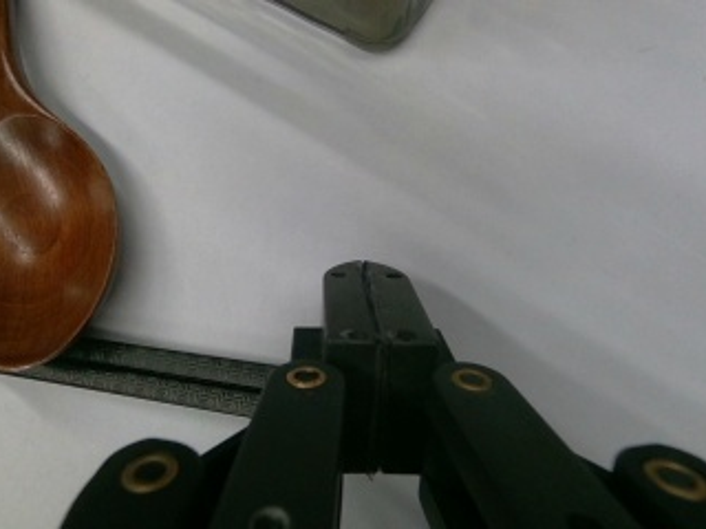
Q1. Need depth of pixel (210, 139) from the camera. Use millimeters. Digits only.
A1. 122

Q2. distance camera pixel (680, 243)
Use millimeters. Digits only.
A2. 116

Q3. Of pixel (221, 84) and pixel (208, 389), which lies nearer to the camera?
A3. pixel (208, 389)

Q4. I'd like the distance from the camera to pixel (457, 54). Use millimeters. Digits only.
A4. 132

